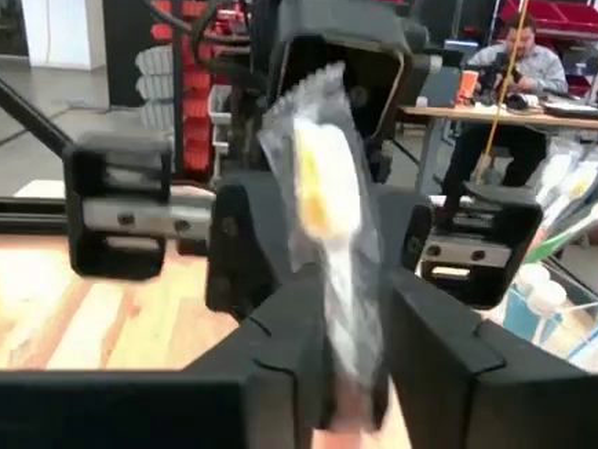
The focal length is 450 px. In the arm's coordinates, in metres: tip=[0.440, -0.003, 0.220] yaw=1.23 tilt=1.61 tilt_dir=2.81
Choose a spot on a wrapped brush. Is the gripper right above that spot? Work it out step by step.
Wrapped brush: at (332, 215)
Where the gripper would land: below the image
Error right in the image ≈ -0.004 m
Error up in the image ≈ 0.004 m
Image right, in the arm's axes = (cos(yaw), sin(yaw)) = (cos(1.23), sin(1.23)) = (0.334, 0.942)
Image up, in the arm's axes = (-sin(yaw), cos(yaw)) = (-0.942, 0.334)
Move = error right × image right + error up × image up = -0.004 × (0.334, 0.942) + 0.004 × (-0.942, 0.334) = (-0.005, -0.002) m
Target = tip + move = (0.440, -0.003) + (-0.005, -0.002) = (0.435, -0.005) m
Distance to move = √((-0.005)² + (-0.002)²) = 0.005 m
Lined up (within 0.02 m)? 0.005 < 0.02, so yes
